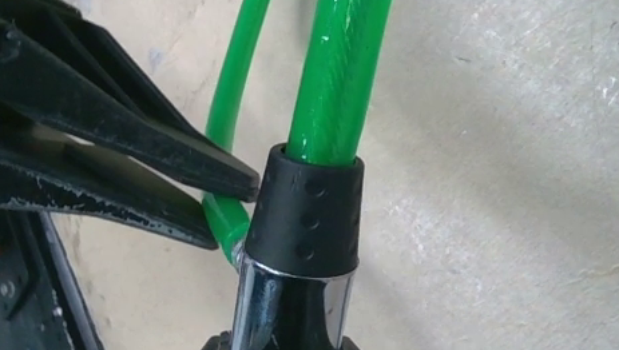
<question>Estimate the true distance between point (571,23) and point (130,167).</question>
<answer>Around 16.0 centimeters.</answer>
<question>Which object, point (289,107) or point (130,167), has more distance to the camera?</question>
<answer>Point (289,107).</answer>
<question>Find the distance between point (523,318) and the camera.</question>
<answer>Around 21.5 centimeters.</answer>
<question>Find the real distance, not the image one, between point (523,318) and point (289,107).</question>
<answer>Around 15.2 centimeters.</answer>
